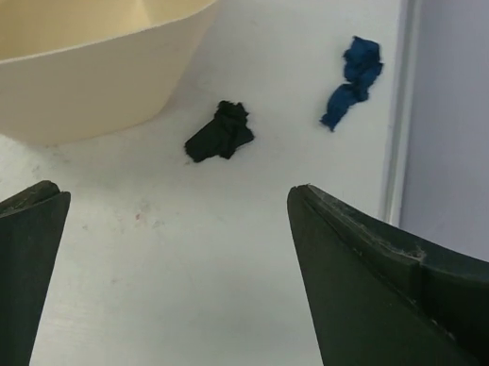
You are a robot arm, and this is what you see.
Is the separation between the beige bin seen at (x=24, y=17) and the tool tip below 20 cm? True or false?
False

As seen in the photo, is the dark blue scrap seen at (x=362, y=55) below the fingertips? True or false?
False.

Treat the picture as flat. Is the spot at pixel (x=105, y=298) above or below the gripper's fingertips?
In the picture, the spot at pixel (x=105, y=298) is below the gripper's fingertips.

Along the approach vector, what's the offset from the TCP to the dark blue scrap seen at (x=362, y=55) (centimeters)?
Still 28.7 cm.

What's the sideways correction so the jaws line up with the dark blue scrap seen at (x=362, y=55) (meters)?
That's 0.206 m right.

